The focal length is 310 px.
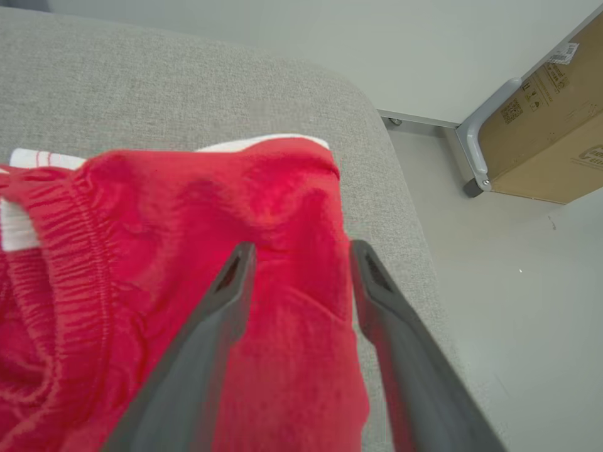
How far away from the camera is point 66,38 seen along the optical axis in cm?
18.3

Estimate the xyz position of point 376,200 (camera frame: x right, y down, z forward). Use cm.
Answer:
(5.6, -1.9, 23.3)

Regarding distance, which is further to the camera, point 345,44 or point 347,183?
point 345,44

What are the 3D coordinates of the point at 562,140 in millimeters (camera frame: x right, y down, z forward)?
(562, -185, 665)

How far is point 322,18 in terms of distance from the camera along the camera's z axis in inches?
19.16

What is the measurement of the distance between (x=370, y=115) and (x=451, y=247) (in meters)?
0.561

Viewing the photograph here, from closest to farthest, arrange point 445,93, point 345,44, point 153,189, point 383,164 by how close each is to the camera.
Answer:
point 153,189 < point 383,164 < point 345,44 < point 445,93

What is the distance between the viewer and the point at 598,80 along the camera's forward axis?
592mm

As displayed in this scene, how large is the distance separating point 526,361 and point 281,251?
778 mm

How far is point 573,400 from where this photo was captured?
666 mm

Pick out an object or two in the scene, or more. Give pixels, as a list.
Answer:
- red elastic-waisted shorts (95, 282)

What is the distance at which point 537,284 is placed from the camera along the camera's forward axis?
2.531 feet

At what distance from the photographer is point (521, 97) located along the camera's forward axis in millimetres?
728

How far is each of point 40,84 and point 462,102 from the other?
0.814 m

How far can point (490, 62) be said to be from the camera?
631mm

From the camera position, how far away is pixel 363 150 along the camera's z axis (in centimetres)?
25.4

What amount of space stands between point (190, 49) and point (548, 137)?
2.568 ft

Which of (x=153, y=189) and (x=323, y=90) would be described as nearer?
(x=153, y=189)
